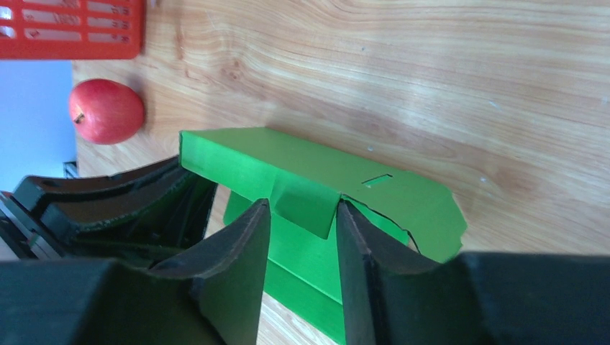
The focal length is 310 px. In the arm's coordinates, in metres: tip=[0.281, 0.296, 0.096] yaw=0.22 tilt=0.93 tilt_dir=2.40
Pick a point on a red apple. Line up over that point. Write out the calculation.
Red apple: at (106, 107)
Spot straight below the gripper: (295, 205)
Error right in the picture ≈ -0.290 m
Error up in the picture ≈ 0.059 m
Picture right, in the arm's axes = (cos(yaw), sin(yaw)) = (cos(0.22), sin(0.22)) = (0.976, 0.218)
Picture up, in the arm's axes = (-sin(yaw), cos(yaw)) = (-0.218, 0.976)
Move = error right × picture right + error up × picture up = -0.290 × (0.976, 0.218) + 0.059 × (-0.218, 0.976) = (-0.296, -0.006) m
Target = tip + move = (0.281, 0.296) + (-0.296, -0.006) = (-0.015, 0.290) m
Distance to move = √((-0.296)² + (-0.006)²) = 0.296 m
Lined up before the move (within 0.02 m)? 0.296 ≥ 0.02, so no
